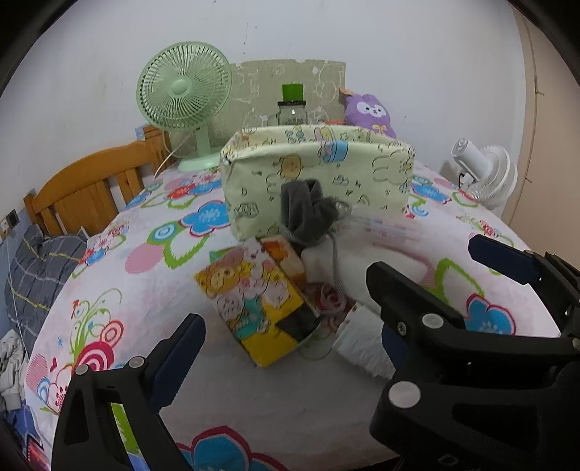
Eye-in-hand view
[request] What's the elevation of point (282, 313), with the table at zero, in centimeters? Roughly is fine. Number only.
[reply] 3
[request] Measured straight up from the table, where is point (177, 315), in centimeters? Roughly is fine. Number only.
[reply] 0
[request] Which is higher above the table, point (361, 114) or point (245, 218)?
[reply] point (361, 114)
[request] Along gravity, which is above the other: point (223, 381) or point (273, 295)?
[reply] point (273, 295)
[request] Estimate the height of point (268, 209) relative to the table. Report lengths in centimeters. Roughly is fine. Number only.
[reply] 4
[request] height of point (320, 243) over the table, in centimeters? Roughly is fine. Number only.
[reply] 3
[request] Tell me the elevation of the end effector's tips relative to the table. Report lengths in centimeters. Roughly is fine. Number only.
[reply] 3
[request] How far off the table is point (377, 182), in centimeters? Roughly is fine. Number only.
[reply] 6
